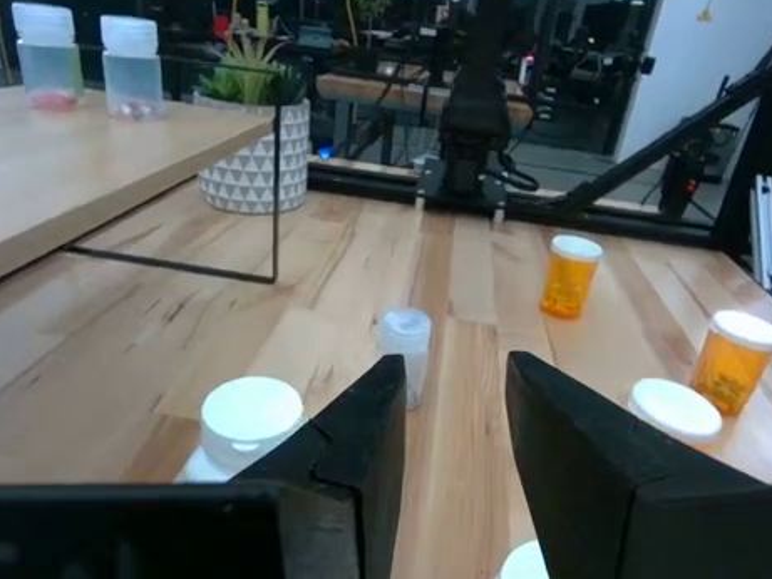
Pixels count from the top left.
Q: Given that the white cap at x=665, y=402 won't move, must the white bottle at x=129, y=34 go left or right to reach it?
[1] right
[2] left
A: 1
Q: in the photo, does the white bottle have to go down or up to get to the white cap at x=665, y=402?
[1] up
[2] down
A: 2
